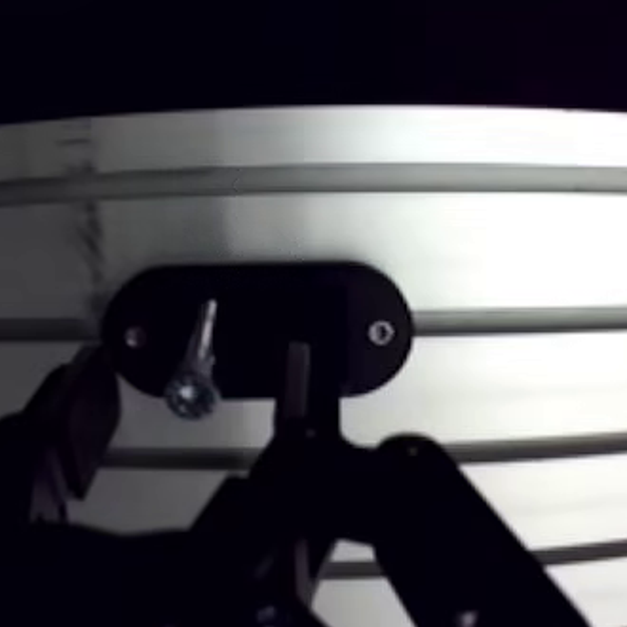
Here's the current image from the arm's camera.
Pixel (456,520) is 14.4 centimeters above the tabletop.
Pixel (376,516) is 13.0 centimeters above the tabletop.
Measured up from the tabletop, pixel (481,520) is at 14.5 centimeters.
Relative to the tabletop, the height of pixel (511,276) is 0.0 centimeters.
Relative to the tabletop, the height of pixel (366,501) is 12.9 centimeters.
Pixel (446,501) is 13.9 centimeters above the tabletop.
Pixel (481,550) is 15.2 centimeters above the tabletop.
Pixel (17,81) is 0.0 centimeters above the tabletop.
